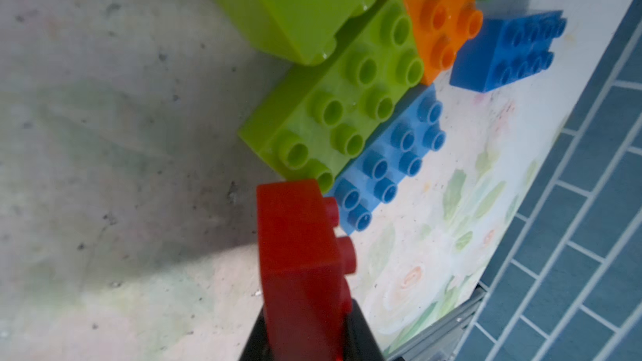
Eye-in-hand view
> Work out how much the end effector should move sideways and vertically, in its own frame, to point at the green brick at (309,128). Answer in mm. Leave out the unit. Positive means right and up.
[1, 59]
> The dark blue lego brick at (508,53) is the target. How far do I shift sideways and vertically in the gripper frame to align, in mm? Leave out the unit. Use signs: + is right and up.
[103, 72]
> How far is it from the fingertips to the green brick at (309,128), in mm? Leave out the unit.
61
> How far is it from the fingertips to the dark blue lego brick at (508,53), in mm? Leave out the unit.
150
